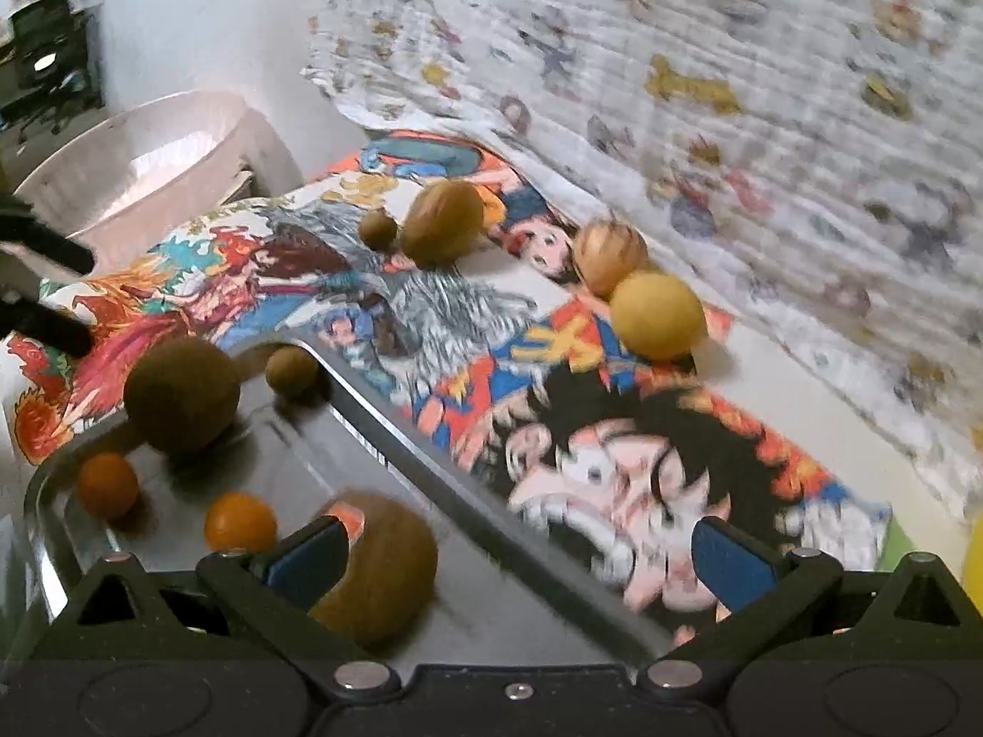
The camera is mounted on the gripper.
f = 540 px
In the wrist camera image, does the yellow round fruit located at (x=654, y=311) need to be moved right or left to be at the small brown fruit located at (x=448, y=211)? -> Left
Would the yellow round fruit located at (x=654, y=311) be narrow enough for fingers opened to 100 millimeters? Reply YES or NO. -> YES
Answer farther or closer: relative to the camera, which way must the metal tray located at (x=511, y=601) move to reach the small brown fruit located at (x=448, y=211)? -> Farther
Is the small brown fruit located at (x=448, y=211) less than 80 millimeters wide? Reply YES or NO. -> YES
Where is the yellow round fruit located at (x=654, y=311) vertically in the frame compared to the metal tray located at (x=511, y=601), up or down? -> Up
